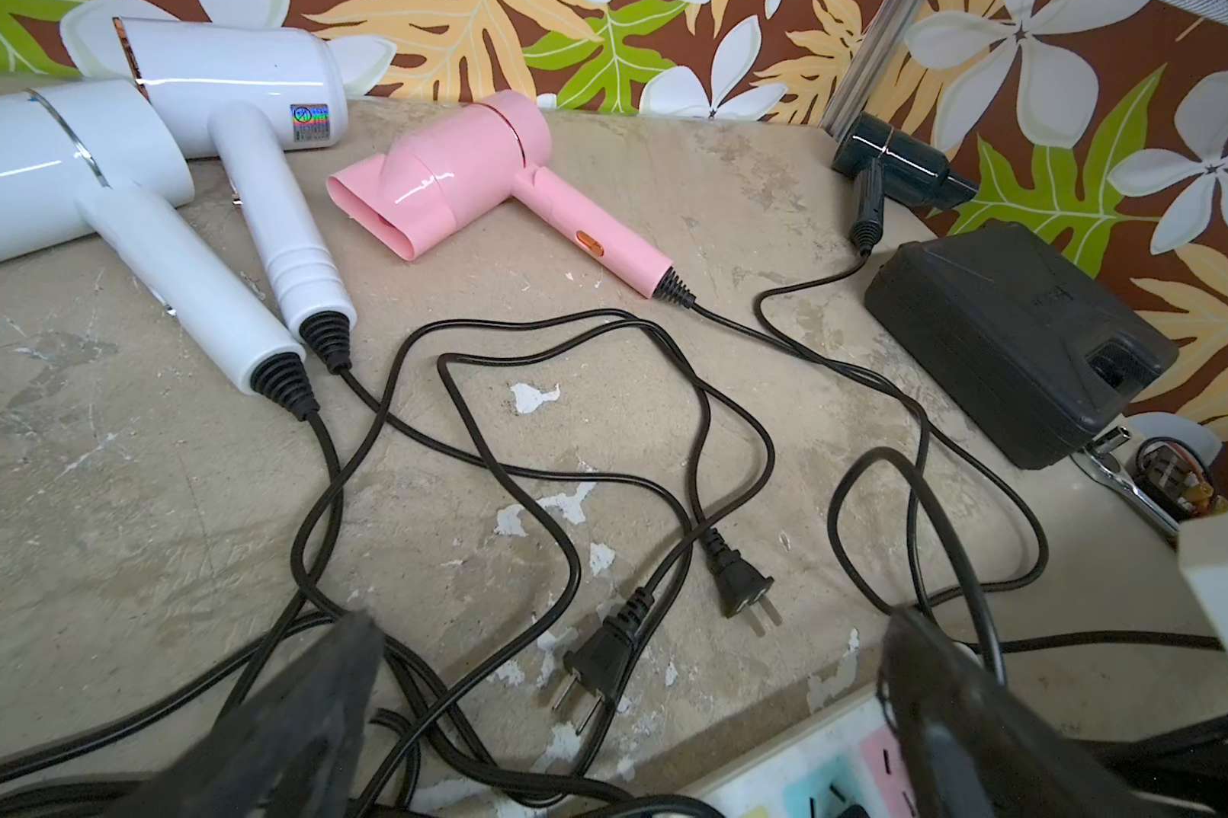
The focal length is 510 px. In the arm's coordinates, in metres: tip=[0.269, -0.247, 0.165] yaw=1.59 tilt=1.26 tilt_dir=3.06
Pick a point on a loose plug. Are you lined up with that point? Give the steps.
Loose plug: at (604, 656)
Going straight down, the gripper lands at: (526, 766)
Gap right in the picture: about 0.027 m
Gap up in the picture: about 0.035 m
Picture right, in the arm's axes = (cos(yaw), sin(yaw)) = (cos(1.59), sin(1.59)) = (-0.019, 1.000)
Picture up, in the arm's axes = (-sin(yaw), cos(yaw)) = (-1.000, -0.019)
Move = gap right * picture right + gap up * picture up = 0.027 * (-0.019, 1.000) + 0.035 * (-1.000, -0.019) = (-0.036, 0.026) m
Goal = tip + move = (0.269, -0.247) + (-0.036, 0.026) = (0.233, -0.221) m
Distance to move = sqrt((-0.036)^2 + 0.026^2) = 0.044 m
Lined up (within 0.02 m)? 0.044 >= 0.02, so no
